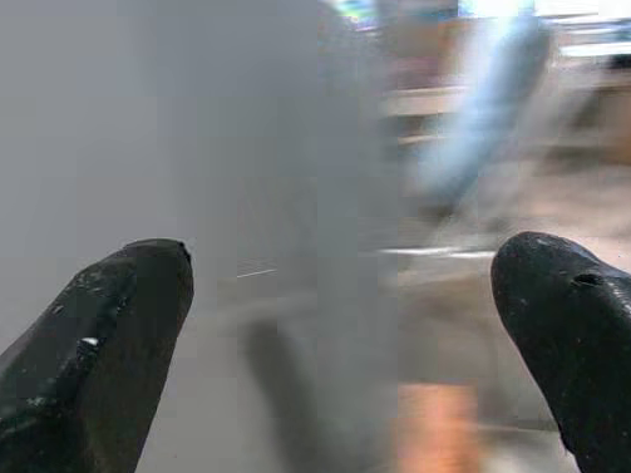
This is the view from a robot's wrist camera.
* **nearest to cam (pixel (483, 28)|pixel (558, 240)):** pixel (558, 240)
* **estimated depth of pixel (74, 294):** 0.073 m
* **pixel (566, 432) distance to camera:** 0.079 m
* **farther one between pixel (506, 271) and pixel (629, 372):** pixel (506, 271)
